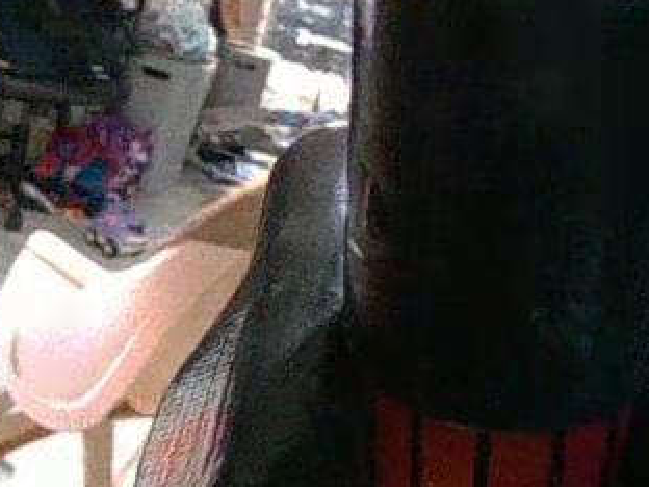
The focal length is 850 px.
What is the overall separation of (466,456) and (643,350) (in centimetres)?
1.4

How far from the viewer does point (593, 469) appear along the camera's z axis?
0.199 ft

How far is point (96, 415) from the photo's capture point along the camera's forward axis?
2.889 ft

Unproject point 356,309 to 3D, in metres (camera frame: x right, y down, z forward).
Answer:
(0.002, 0.005, 0.062)

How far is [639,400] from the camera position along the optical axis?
6.1 cm

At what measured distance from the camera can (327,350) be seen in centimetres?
6.2

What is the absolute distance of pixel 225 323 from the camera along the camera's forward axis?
6.6 centimetres

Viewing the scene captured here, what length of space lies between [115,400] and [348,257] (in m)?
0.853

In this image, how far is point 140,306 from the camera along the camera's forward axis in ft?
2.845

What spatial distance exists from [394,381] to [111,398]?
85.5 centimetres

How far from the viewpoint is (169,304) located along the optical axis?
85.7 cm

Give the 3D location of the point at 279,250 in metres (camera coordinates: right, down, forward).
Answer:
(-0.004, 0.000, 0.071)

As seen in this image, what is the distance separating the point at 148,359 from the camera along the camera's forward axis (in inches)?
34.15

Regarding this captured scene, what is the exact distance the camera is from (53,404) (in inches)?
35.52

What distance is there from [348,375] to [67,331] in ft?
2.893

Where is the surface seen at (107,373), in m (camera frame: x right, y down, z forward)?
(-0.211, 0.125, 0.878)
